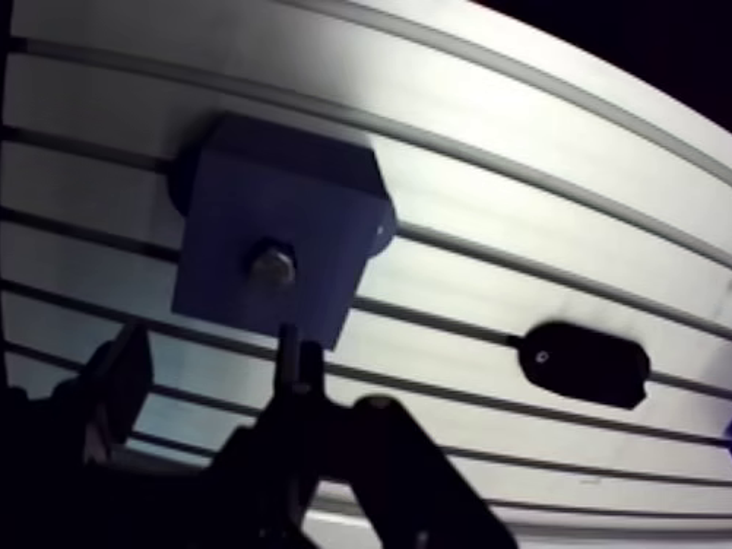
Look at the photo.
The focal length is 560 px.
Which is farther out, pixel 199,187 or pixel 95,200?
Looks like pixel 95,200.
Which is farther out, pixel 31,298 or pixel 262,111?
Looks like pixel 31,298.
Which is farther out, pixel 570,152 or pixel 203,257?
Looks like pixel 570,152.
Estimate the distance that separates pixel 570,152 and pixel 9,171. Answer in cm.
Looks like 30.9 centimetres.
